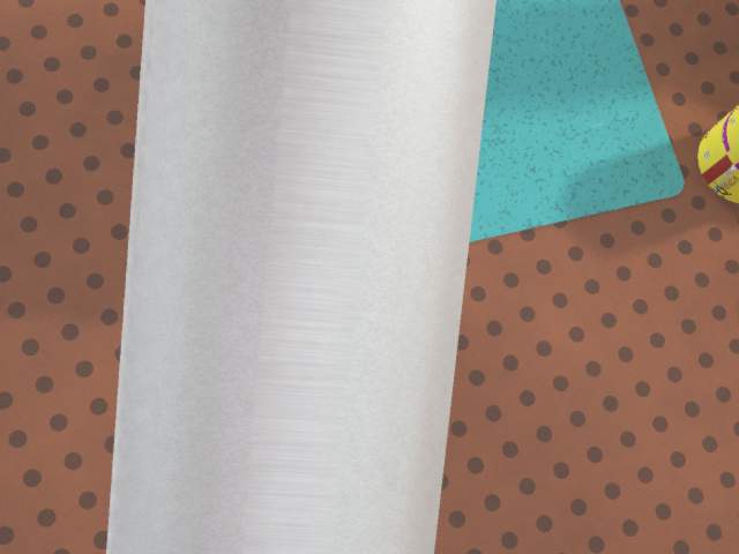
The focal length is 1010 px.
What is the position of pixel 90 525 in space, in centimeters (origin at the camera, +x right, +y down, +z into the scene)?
(-17.5, 15.6, 63.3)

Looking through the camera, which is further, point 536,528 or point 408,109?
point 536,528

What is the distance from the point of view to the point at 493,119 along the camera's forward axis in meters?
0.745

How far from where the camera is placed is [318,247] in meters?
0.204

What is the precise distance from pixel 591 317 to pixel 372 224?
53.5 cm

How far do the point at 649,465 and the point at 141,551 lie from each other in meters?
0.534

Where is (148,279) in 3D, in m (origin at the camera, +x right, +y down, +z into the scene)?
(-0.048, 0.001, 0.219)

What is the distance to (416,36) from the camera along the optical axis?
0.670 ft

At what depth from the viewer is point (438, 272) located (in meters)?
0.219

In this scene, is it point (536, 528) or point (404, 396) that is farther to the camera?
point (536, 528)

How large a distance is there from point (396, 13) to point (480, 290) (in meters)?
0.518

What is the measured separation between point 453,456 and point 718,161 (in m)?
0.287

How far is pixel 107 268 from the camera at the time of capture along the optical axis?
678 mm

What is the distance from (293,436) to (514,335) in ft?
1.672

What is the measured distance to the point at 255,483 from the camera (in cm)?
20.9

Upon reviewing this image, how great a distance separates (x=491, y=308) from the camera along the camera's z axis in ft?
2.320

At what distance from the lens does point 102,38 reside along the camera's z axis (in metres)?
0.721

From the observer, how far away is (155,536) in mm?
219

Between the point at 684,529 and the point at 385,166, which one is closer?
the point at 385,166

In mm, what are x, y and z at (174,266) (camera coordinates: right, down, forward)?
(-41, -2, 212)

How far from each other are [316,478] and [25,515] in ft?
1.569
